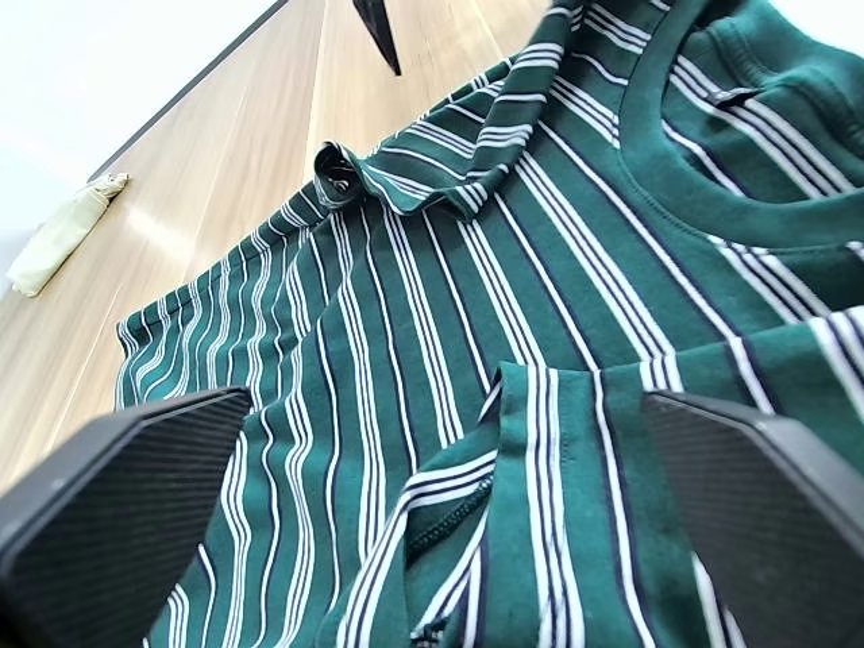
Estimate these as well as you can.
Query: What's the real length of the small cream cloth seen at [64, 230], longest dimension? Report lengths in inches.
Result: 8.1
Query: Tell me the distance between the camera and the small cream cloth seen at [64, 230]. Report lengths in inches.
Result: 22.5
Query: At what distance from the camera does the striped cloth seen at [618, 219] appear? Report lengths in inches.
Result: 6.1
